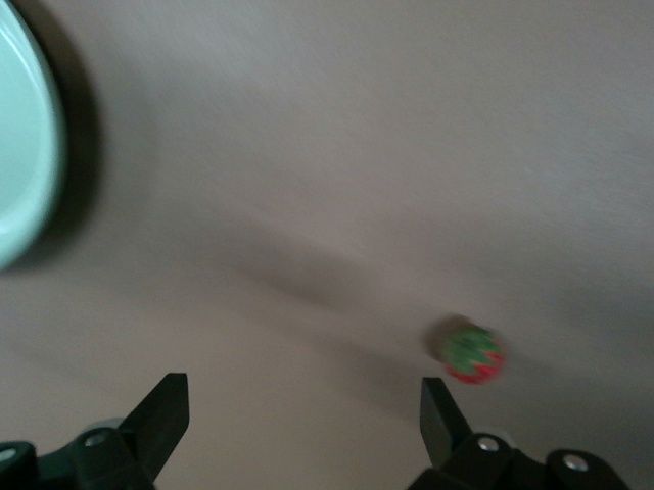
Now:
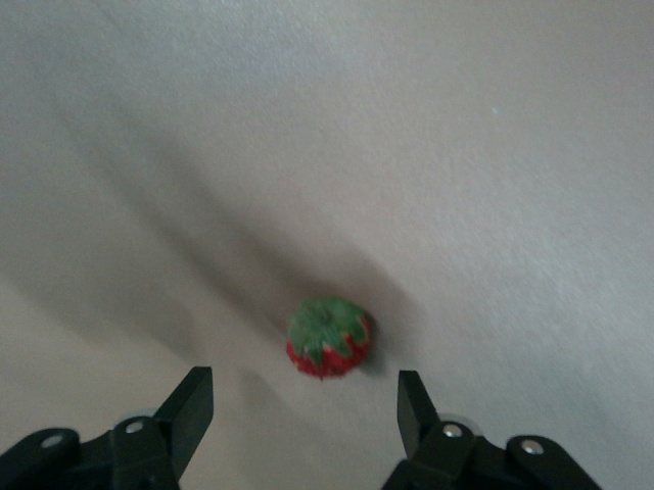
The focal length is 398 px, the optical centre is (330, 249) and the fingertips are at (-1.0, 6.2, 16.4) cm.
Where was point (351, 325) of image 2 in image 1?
[485, 343]
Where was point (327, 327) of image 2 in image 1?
[470, 350]
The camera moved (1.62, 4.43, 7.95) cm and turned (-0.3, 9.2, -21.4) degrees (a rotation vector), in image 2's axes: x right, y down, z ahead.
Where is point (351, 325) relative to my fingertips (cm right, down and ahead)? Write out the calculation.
Same point in image 1: (485, 343)
Lens distortion: small
Without the rotation = (485, 343) rotated by (0.3, -9.2, 21.4) degrees = (375, 374)
Shift in y = 374 − 325 = 49 px
Pixels from centre = 374 − 249 = 125 px
Depth = (focal length × move down − pixels from centre × move ahead) ÷ shift = (398 × 4.43 − 125 × 7.95) ÷ 49 = (1763.14 − 993.75) ÷ 49 = 769.39 ÷ 49 = 15.7 cm
Right of the camera = (x − centre x) × depth ÷ focal length = (351 − 330) × 15.7 ÷ 398 = 0.8 cm
Down from the camera = (y − centre y) × depth ÷ focal length = (325 − 249) × 15.7 ÷ 398 = 3.0 cm
From the fingertips = (right, down, depth) − fingertips = (0.8, 3.0, 15.7) − (-1.0, 6.2, 16.4) = (1.8, -3.2, -0.7) cm
Would closing now pinch that exact spot? no
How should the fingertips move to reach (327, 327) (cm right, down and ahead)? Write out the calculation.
Same point in image 1: (470, 350)
Lens distortion: small
Without the rotation = (470, 350) rotated by (0.3, -9.2, 21.4) degrees = (359, 375)
Shift in y = 375 − 327 = 48 px
Pixels from centre = 375 − 249 = 126 px
Depth = (focal length × move down − pixels from centre × move ahead) ÷ shift = (398 × 4.43 − 126 × 7.95) ÷ 48 = (1763.14 − 1001.7) ÷ 48 = 761.44 ÷ 48 = 15.9 cm
Right of the camera = (x − centre x) × depth ÷ focal length = (327 − 330) × 15.9 ÷ 398 = -0.1 cm
Down from the camera = (y − centre y) × depth ÷ focal length = (327 − 249) × 15.9 ÷ 398 = 3.1 cm
From the fingertips = (right, down, depth) − fingertips = (-0.1, 3.1, 15.9) − (-1.0, 6.2, 16.4) = (0.9, -3.1, -0.5) cm
Would closing now pinch that exact spot? no
